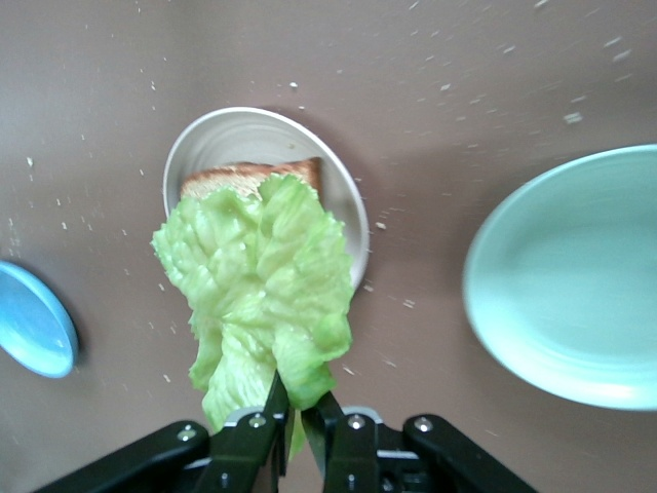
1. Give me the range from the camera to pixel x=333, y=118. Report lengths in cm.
approximately 30.7 cm
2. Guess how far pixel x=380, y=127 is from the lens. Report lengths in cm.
approximately 29.6 cm
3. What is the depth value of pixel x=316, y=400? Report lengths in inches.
approximately 5.3 in
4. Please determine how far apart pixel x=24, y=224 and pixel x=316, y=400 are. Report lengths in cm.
approximately 55.4 cm
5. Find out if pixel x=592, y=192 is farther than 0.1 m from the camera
yes
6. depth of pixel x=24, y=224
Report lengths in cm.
approximately 51.3 cm
